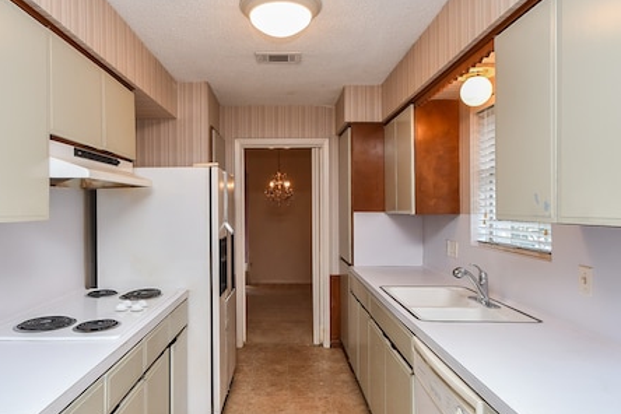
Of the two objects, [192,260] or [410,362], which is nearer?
[410,362]

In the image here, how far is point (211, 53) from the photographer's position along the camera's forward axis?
9.29 ft

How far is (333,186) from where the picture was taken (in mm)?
4472

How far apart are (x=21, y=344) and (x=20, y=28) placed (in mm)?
1144

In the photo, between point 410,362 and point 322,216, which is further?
point 322,216

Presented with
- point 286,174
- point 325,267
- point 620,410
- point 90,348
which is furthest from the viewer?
point 286,174

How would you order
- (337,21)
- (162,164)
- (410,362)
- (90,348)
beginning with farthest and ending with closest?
(162,164), (337,21), (410,362), (90,348)

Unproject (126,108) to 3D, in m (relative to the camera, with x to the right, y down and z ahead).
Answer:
(-1.07, -0.57, 2.46)

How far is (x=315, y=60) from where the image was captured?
3027 millimetres

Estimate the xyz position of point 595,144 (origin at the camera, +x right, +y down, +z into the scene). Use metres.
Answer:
(0.79, -0.17, 1.25)

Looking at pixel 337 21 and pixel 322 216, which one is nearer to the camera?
pixel 337 21

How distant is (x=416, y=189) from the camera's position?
118 inches

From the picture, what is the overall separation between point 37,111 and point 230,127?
288cm

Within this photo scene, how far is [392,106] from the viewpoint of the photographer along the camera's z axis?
3.33m

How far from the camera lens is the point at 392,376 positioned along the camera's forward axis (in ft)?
7.60

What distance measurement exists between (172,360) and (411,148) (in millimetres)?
2007

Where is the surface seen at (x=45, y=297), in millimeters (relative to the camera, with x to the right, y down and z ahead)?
(-1383, 469, 2195)

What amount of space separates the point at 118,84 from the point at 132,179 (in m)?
0.56

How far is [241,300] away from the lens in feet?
14.7

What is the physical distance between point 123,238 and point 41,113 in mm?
1237

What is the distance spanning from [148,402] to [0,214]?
110cm

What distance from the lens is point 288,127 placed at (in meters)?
4.38

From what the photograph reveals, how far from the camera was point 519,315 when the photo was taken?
2.06 meters
